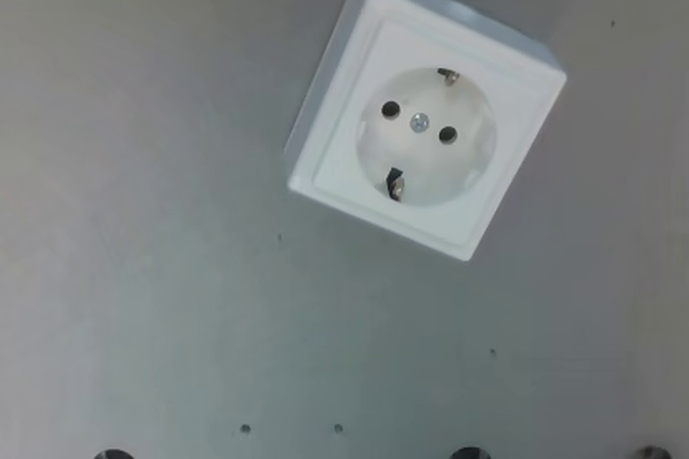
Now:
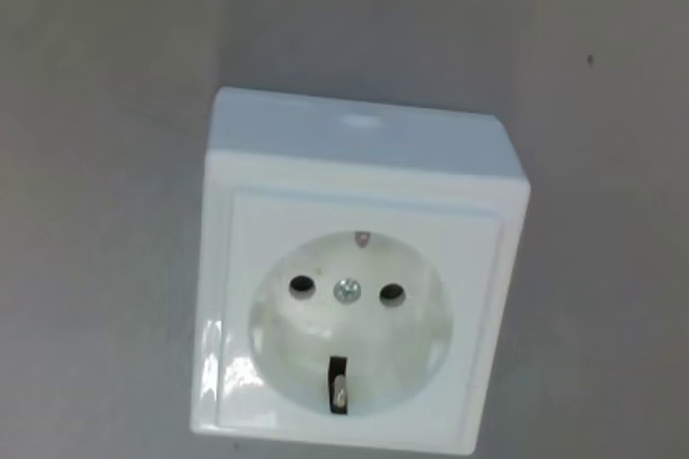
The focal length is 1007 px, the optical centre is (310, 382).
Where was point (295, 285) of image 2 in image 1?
[385, 109]
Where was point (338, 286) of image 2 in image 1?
[414, 118]
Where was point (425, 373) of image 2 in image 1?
[459, 189]
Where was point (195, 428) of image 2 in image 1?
[292, 182]
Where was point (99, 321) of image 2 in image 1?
[217, 108]
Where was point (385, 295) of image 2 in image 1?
[442, 135]
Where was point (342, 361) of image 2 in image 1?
[399, 173]
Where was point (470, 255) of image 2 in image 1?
[517, 110]
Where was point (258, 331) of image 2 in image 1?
[363, 124]
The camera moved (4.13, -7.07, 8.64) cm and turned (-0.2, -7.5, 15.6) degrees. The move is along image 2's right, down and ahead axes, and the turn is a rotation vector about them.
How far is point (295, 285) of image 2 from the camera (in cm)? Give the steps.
Match in image 1: (385, 109)
Lens distortion: small
Corrected for the turn = (385, 109) rotated by (0.2, 7.5, -15.6) degrees = (440, 73)
Parallax in y = 73 - 285 = -212 px
Pixels from centre = 73 - 382 = -309 px
Depth = (focal length * move down - pixels from centre * move ahead) / parallax = (1007 * (-7.07) - (-309) * 8.64) / (-212) = (-7119.49 - (-2669.76)) / (-212) = -4449.73 / (-212) = 21.0 cm
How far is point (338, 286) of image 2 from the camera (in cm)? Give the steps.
Match in image 1: (414, 118)
Lens distortion: small
Corrected for the turn = (414, 118) rotated by (0.2, 7.5, -15.6) degrees = (471, 73)
Parallax in y = 73 - 286 = -213 px
Pixels from centre = 73 - 382 = -309 px
Depth = (focal length * move down - pixels from centre * move ahead) / parallax = (1007 * (-7.07) - (-309) * 8.64) / (-213) = (-7119.49 - (-2669.76)) / (-213) = -4449.73 / (-213) = 20.9 cm
